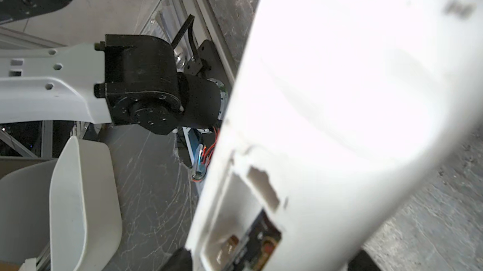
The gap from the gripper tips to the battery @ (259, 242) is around 2.3cm.
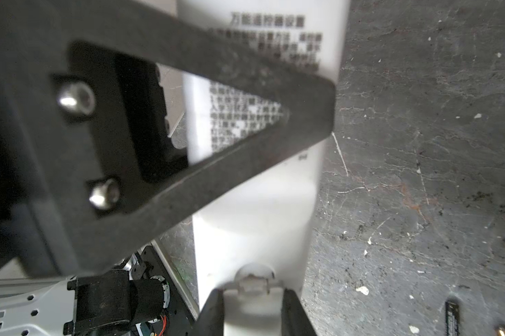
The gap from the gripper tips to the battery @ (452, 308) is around 23.1cm.
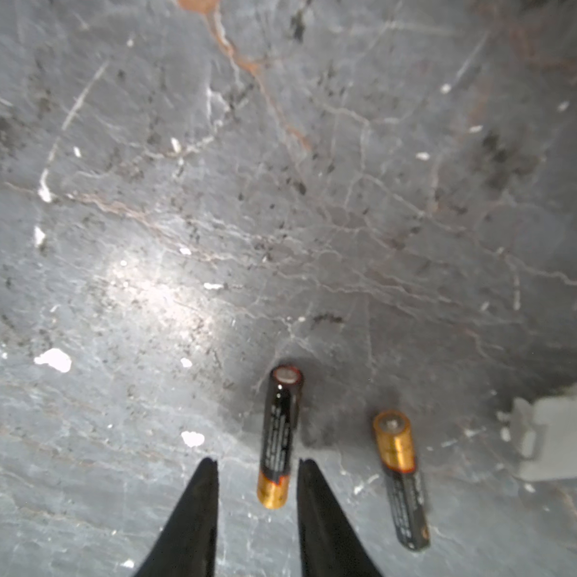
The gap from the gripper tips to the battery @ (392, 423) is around 4.2cm.
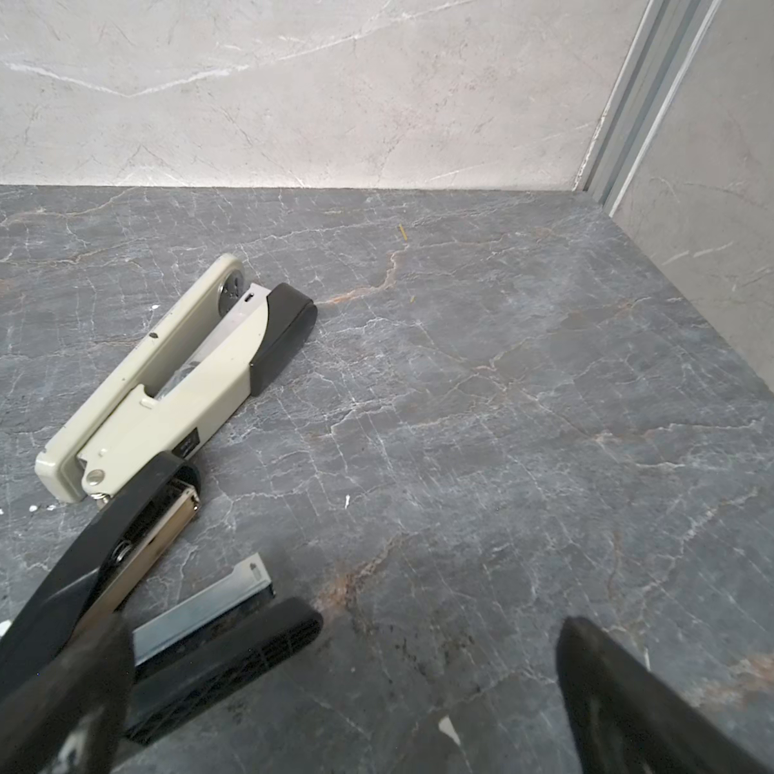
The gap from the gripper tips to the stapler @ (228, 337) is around 16.2cm.
